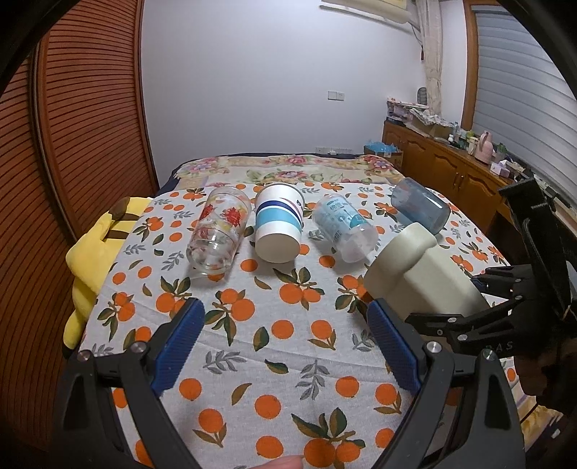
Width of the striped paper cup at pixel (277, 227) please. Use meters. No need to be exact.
0.06 m
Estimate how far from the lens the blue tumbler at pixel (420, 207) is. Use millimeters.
314 mm
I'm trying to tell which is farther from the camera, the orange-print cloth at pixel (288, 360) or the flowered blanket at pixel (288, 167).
the flowered blanket
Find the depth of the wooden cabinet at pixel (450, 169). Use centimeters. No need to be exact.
127 cm
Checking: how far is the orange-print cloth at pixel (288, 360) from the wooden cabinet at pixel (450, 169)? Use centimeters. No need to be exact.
176 cm
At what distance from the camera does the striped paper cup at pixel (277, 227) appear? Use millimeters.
240 mm
